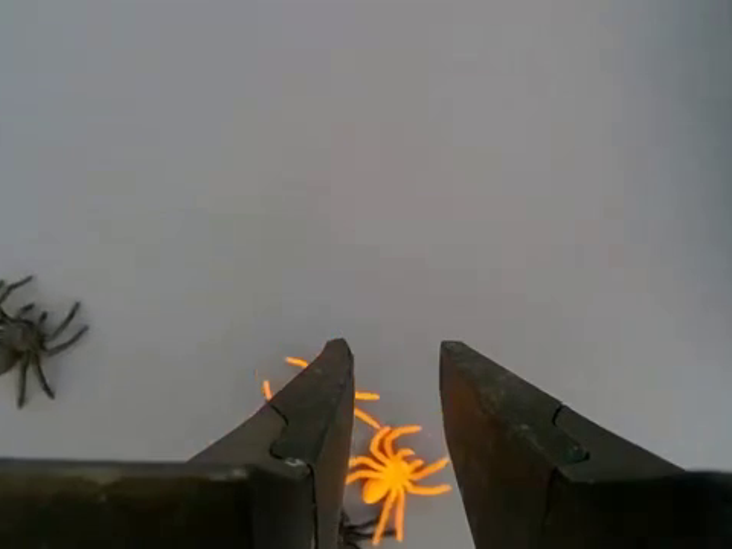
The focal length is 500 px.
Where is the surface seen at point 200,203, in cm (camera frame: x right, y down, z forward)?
(-4.7, -2.0, 13.8)

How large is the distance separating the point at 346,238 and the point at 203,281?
0.143ft

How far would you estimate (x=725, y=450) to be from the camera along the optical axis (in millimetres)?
180

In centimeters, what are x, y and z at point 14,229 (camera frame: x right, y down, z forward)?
(-9.5, -1.2, 12.7)

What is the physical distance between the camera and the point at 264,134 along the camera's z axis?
14.2cm

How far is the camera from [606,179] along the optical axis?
6.59 inches

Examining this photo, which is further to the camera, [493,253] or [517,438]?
[493,253]

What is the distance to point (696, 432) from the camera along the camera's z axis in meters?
0.177

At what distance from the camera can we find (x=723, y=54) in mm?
176

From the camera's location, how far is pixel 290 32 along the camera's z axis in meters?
0.143

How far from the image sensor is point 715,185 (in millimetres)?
177

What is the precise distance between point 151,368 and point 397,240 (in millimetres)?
81

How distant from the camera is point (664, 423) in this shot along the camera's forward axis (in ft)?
0.572

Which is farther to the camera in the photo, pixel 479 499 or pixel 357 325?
pixel 357 325

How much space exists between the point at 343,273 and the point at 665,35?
0.444 ft

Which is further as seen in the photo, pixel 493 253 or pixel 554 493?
pixel 493 253

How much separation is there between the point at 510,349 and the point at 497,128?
70mm

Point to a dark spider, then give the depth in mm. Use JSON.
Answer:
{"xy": [14, 333], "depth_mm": 126}
